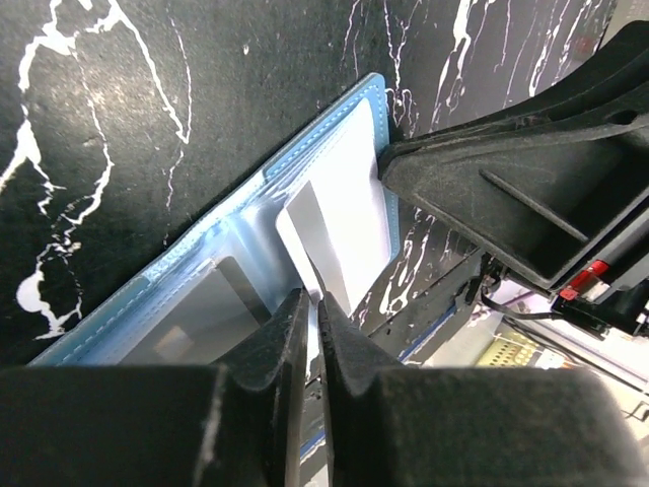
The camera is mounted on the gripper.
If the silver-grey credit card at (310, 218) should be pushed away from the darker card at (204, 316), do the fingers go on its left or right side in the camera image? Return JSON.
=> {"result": "left"}
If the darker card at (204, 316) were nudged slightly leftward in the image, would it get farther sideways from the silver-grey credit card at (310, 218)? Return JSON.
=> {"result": "yes"}
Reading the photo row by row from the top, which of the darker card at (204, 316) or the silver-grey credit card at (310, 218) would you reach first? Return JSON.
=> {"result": "the silver-grey credit card"}
